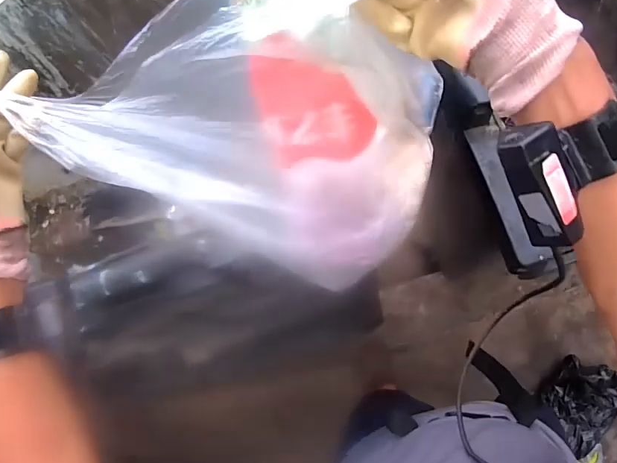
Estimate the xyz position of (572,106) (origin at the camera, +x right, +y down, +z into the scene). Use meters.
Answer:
(0.147, -0.073, 0.220)

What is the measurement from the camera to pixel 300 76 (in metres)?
0.32

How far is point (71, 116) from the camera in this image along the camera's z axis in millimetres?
311

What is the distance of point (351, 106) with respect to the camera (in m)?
0.35

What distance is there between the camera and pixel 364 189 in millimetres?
367

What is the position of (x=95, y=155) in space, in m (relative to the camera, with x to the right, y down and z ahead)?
(-0.162, -0.060, 0.320)

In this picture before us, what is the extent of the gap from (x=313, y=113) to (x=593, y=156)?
211mm

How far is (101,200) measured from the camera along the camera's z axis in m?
1.56

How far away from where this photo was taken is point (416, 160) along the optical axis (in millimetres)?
405

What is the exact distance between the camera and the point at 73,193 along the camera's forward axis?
1.55 m

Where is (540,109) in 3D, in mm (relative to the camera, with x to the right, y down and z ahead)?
(129, -70, 227)

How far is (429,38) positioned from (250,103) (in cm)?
14.2

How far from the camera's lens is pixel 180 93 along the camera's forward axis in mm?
327

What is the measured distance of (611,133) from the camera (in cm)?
20.9
